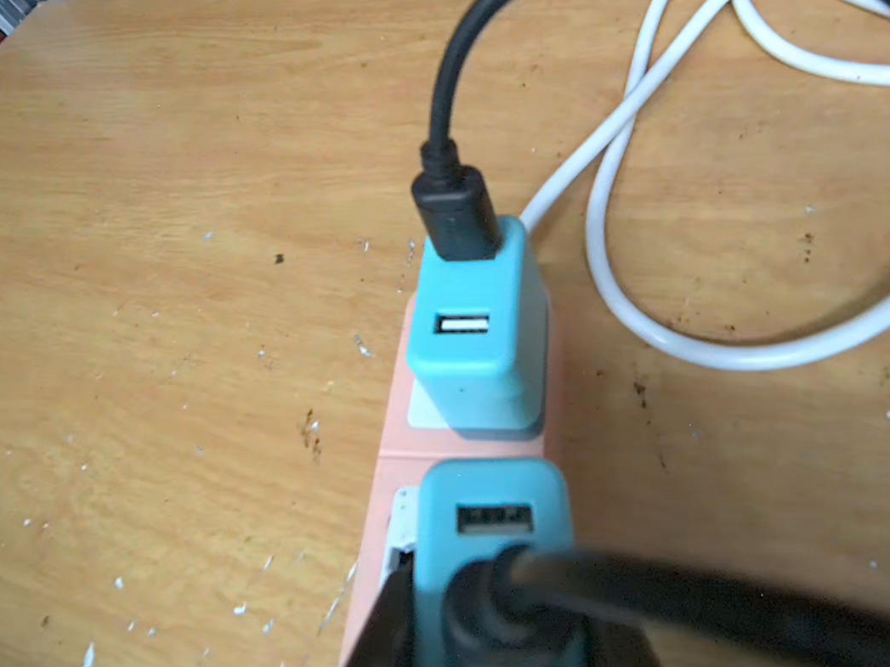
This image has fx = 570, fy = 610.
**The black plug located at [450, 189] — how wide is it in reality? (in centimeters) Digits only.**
1.5

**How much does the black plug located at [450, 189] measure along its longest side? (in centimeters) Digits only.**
2.6

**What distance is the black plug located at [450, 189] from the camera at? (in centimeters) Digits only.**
11.7

